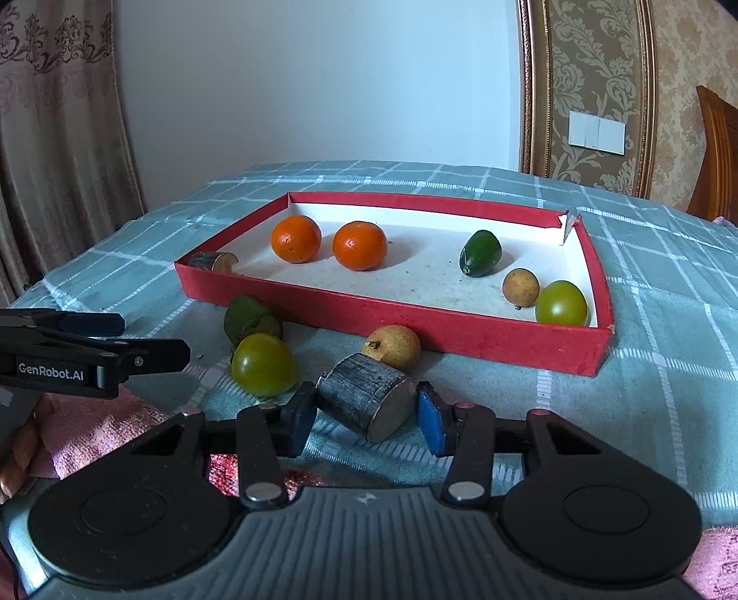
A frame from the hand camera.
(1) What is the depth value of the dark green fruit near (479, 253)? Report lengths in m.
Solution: 0.248 metres
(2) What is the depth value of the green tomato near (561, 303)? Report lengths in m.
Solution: 0.180 metres
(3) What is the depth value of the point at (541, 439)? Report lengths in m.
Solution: 0.071 metres
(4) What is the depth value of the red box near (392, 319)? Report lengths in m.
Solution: 0.188 metres
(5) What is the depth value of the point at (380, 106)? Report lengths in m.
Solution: 0.784 metres
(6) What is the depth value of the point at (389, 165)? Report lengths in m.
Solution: 0.623 metres
